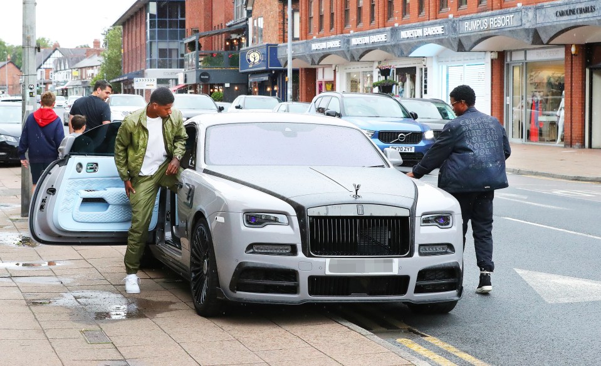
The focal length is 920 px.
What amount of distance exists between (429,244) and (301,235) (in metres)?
0.96

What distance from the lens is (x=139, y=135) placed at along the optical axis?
25.7 feet

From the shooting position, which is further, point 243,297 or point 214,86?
point 214,86

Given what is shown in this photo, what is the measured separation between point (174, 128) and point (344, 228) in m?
2.19

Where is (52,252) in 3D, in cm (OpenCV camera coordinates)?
(-268, 75, 994)

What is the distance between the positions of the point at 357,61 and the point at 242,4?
25093 mm

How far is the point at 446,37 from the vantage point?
3462 centimetres

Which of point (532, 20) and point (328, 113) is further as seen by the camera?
point (532, 20)

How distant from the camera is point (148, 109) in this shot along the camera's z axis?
7863 mm

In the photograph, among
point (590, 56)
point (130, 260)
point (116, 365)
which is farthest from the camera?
point (590, 56)

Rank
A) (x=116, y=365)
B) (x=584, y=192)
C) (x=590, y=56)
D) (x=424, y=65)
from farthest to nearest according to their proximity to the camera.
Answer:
(x=424, y=65) → (x=590, y=56) → (x=584, y=192) → (x=116, y=365)

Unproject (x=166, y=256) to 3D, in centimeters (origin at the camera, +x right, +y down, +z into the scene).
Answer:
(-119, 65, 813)

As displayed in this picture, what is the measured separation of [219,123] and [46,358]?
3219 millimetres

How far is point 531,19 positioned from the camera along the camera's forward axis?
28891mm

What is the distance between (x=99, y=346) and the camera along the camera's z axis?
576cm

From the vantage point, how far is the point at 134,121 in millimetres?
7820

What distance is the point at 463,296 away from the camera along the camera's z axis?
7.95 metres

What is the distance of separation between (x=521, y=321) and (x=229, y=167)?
8.53 ft

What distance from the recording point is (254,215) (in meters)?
6.50

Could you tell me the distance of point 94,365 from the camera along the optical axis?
531cm

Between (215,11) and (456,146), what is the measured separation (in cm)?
7262

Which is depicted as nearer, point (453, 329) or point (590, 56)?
point (453, 329)

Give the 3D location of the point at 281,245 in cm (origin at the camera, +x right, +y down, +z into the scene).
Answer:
(-13, 44, 644)
